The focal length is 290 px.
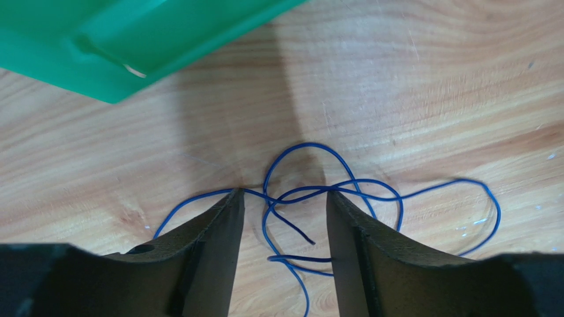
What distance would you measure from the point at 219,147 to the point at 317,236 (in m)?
0.083

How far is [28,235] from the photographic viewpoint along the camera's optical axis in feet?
0.496

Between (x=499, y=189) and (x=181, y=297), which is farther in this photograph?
(x=499, y=189)

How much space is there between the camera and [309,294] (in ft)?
0.672

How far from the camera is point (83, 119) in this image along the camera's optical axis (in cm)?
12.3

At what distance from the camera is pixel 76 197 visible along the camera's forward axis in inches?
5.61

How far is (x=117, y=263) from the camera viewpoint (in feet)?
0.135

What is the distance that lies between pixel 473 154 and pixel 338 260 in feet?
0.337

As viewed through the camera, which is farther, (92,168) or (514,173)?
(514,173)

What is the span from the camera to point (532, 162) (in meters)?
0.163

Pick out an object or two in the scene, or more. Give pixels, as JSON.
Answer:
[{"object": "dark blue cable", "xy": [309, 147]}]

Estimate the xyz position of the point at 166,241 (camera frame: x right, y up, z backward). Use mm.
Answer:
(-34, -23, -80)

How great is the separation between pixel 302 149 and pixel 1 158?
13.8 centimetres

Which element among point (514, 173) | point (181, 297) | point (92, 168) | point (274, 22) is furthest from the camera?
point (514, 173)

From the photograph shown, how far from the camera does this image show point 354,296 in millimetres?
87

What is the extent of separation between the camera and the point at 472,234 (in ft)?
0.624

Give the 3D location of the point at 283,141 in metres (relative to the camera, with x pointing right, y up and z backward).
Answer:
(-0.001, 0.010, -0.139)

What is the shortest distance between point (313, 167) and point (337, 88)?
1.67 inches
